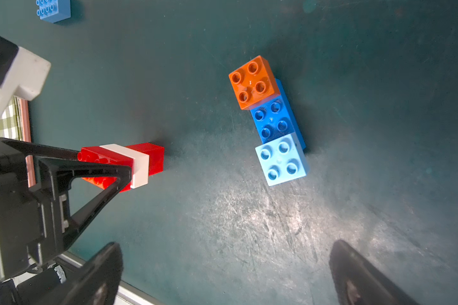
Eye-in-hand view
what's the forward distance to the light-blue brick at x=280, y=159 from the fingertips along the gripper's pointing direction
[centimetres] 8.2 cm
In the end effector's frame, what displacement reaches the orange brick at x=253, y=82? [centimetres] 2.8 cm to the right, 4.5 cm up, 11.6 cm forward
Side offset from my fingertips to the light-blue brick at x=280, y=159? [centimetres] 4.9 cm to the right
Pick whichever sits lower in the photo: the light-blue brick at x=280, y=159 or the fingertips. the fingertips
